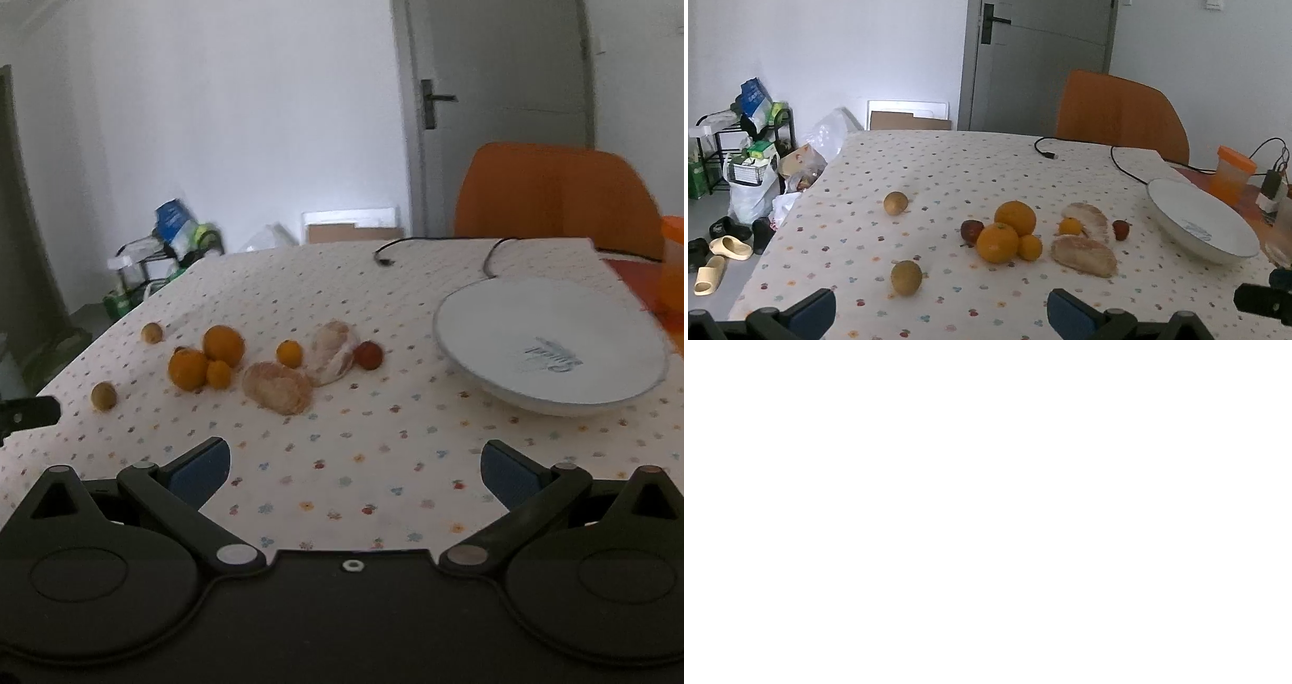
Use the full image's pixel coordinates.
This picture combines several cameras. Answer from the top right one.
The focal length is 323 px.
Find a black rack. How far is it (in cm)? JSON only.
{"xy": [787, 121], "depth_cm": 168.7}
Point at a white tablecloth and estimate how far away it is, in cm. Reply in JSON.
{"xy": [947, 168], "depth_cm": 47.7}
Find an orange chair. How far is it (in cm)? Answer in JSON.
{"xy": [1119, 112], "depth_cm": 83.0}
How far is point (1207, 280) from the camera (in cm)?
28.5
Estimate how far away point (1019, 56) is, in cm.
161.8
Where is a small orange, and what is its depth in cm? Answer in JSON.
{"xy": [1029, 247], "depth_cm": 30.0}
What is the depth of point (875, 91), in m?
1.709
